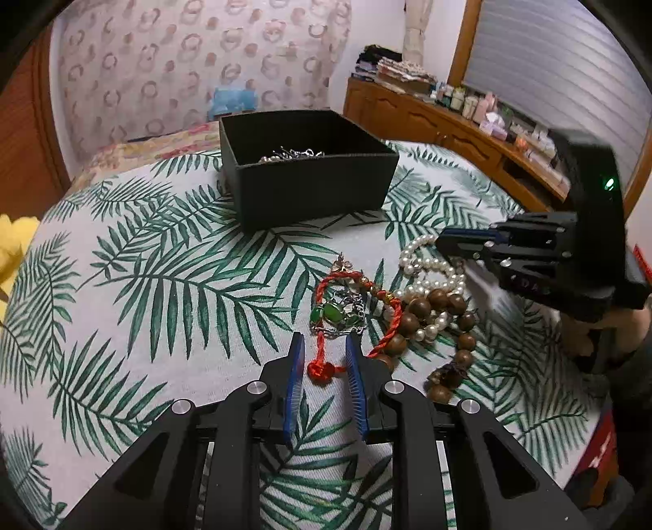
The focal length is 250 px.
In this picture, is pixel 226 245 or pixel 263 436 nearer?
pixel 263 436

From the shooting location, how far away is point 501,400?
121mm

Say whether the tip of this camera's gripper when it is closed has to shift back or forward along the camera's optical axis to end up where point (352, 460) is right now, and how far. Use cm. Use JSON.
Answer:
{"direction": "back", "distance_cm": 3.3}

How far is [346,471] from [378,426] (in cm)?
5.6

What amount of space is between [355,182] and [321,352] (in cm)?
12.8

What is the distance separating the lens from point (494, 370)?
0.443ft

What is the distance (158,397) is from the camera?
0.324 feet

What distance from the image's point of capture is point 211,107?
56.94 inches

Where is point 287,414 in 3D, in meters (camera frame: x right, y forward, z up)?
(-0.012, 0.069, -0.043)

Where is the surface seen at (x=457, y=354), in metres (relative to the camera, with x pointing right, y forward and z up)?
(0.079, 0.130, -0.046)

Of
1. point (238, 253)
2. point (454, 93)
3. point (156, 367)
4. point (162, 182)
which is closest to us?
point (156, 367)

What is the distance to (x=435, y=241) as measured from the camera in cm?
19.7

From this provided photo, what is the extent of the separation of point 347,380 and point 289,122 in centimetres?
25.2

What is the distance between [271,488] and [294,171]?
0.180 meters

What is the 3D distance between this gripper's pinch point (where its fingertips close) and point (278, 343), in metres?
0.025

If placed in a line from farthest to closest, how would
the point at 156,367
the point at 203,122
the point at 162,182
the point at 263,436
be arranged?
the point at 203,122 → the point at 162,182 → the point at 156,367 → the point at 263,436

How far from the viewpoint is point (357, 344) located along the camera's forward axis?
11.0 centimetres

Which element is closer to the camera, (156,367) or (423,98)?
(156,367)

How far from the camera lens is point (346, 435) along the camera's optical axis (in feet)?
0.346

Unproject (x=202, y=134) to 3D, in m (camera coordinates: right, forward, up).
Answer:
(-0.605, 0.979, 0.705)

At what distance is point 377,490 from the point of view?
8.7 cm

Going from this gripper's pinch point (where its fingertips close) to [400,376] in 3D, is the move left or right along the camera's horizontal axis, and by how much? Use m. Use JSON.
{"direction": "right", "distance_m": 0.042}

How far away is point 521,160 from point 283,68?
5.750 ft

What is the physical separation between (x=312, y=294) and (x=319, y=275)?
15 mm

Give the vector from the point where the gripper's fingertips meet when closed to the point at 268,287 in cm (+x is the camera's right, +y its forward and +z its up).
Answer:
(-3.5, 2.3, 2.9)

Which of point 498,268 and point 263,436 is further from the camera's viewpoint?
point 498,268

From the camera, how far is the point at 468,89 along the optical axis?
1230 millimetres
